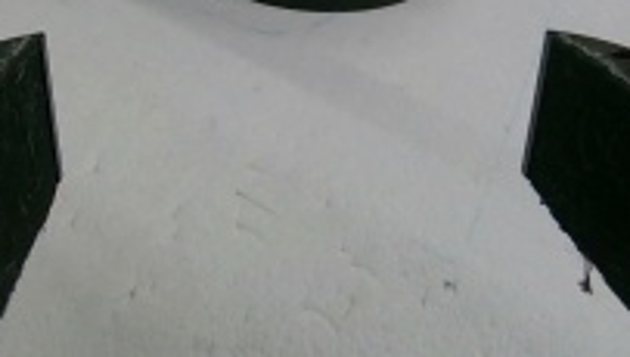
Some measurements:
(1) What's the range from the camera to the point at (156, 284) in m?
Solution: 0.179 metres
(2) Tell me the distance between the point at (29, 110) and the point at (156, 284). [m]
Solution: 0.094 metres
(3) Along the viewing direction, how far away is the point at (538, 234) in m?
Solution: 0.211 metres
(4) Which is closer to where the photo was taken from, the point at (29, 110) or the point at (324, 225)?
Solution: the point at (29, 110)
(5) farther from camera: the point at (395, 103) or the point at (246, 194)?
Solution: the point at (395, 103)
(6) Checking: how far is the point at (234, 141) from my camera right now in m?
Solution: 0.211 metres
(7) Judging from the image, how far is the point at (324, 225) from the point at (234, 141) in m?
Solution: 0.039 metres
